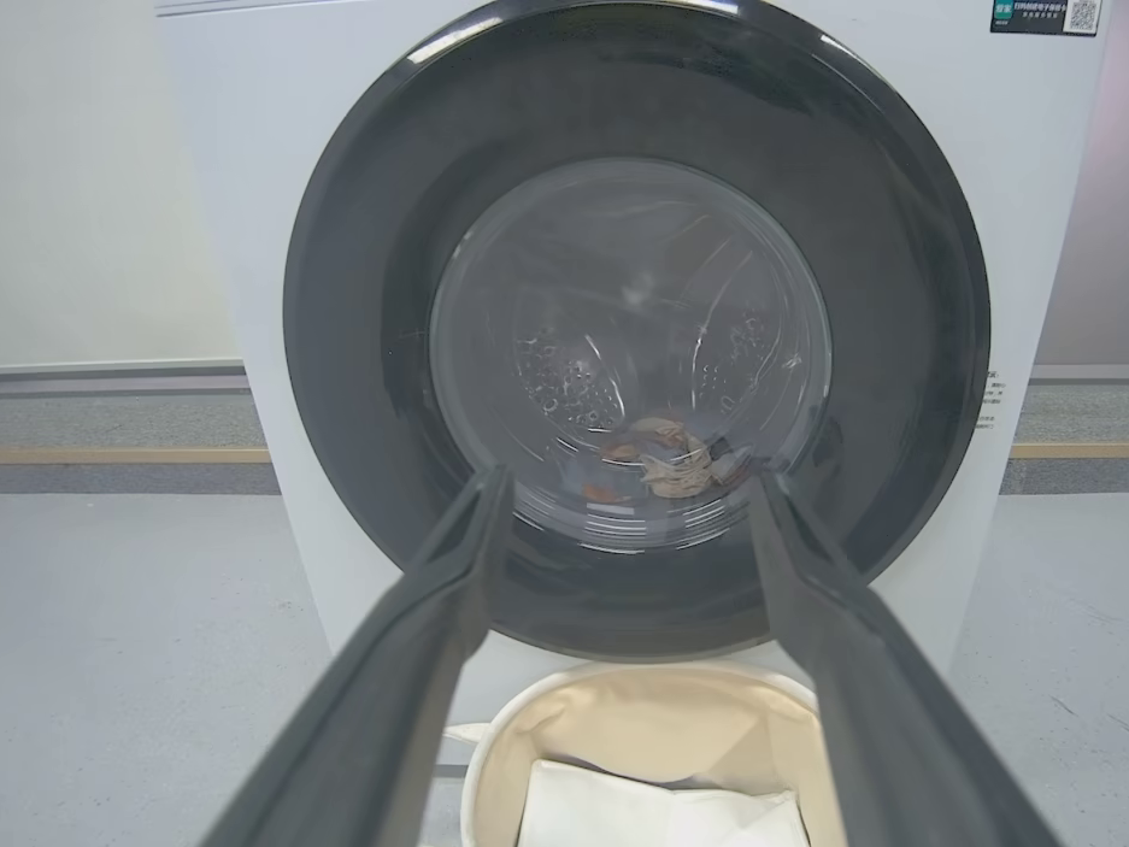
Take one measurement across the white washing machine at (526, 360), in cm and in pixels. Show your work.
Physical size ≈ 59.1 cm
Endpoints: (245, 360), (1032, 360)
Size in the image = 1032 - 245 = 787 px
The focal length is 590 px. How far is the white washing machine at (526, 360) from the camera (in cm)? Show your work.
Depth = focal length * physical size / size in the image = 590 * 59.1 / 787 = 44.3 cm
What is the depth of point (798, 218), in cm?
38.3
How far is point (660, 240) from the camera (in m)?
0.429
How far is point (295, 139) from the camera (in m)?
0.375
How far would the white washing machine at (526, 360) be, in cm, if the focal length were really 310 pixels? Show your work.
Depth = focal length * physical size / size in the image = 310 * 59.1 / 787 = 23.3 cm
